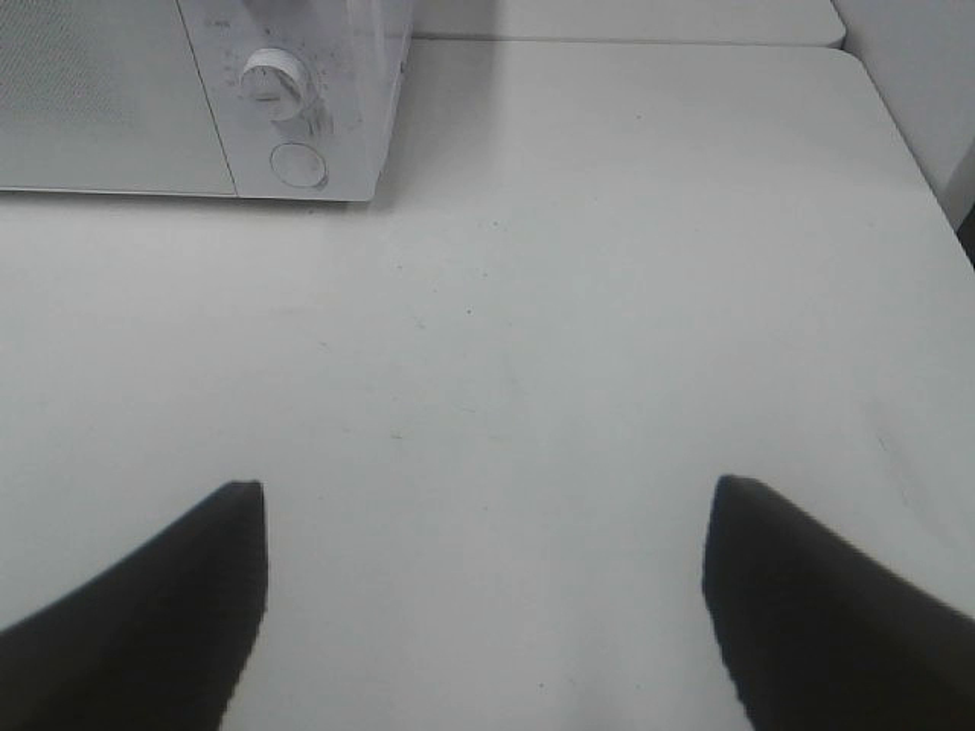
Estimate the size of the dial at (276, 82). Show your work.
Real span ≈ 3.7 cm
Endpoints: (252, 103), (301, 61)
Span in the image = sqrt((301 - 252)^2 + (103 - 61)^2) = 65 px
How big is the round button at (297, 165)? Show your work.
Real span ≈ 3.5 cm
Endpoints: (271, 165), (325, 165)
Span in the image = 325 - 271 = 54 px
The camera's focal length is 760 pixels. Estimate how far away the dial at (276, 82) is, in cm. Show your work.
Depth = focal length * real span / span in the image = 760 * 3.7 / 65 = 43.3 cm
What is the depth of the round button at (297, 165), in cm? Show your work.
Depth = focal length * real span / span in the image = 760 * 3.5 / 54 = 49.3 cm
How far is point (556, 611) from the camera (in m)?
0.358
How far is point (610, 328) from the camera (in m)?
0.470
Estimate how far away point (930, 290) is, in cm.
49.7
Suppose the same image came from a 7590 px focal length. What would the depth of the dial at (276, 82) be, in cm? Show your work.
Depth = focal length * real span / span in the image = 7590 * 3.7 / 65 = 432.0 cm
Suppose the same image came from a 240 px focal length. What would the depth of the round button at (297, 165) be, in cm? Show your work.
Depth = focal length * real span / span in the image = 240 * 3.5 / 54 = 15.6 cm
